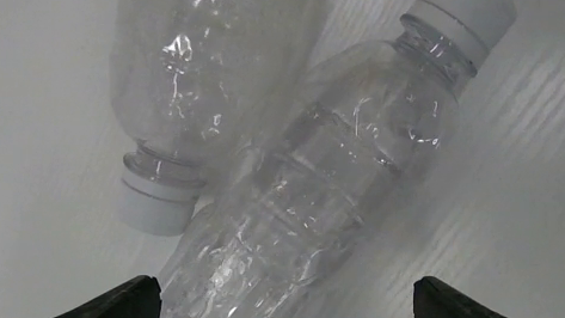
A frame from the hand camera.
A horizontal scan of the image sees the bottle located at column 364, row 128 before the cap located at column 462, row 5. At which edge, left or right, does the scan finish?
right
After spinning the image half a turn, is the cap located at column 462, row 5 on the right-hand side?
no
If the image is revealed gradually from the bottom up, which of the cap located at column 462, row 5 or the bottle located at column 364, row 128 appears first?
the bottle
